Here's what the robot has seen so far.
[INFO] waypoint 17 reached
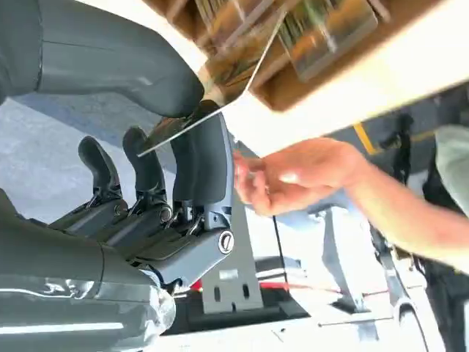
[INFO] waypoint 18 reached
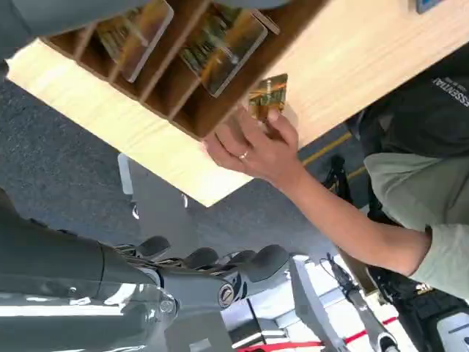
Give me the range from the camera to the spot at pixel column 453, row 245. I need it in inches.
About 19.8 inches.
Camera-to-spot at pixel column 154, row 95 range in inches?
About 10.2 inches.
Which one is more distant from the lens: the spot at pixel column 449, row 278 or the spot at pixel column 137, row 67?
The spot at pixel column 449, row 278.
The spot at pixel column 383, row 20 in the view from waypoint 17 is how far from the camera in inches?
About 8.2 inches.
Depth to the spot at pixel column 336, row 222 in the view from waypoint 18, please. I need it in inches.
About 20.1 inches.
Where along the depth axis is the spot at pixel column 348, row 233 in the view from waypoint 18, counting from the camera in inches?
About 20.2 inches.
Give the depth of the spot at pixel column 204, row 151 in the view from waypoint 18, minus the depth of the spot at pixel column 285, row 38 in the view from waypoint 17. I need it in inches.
10.4 inches.
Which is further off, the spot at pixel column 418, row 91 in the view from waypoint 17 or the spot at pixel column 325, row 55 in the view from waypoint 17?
The spot at pixel column 418, row 91 in the view from waypoint 17.
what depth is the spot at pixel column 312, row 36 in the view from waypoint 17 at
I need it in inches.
About 8.5 inches.
